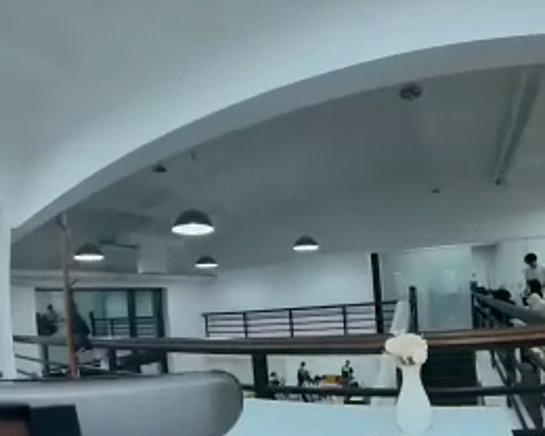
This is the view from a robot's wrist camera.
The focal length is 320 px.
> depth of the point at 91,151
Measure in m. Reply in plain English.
Close to 2.43 m.
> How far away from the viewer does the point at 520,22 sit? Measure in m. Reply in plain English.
It's 0.97 m away.
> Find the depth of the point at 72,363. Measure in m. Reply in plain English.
The camera is 1.59 m from the point at 72,363.
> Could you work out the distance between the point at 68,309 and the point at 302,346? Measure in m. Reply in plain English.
I'd say 1.34 m.
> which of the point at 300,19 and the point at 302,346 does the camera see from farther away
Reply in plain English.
I think the point at 300,19.
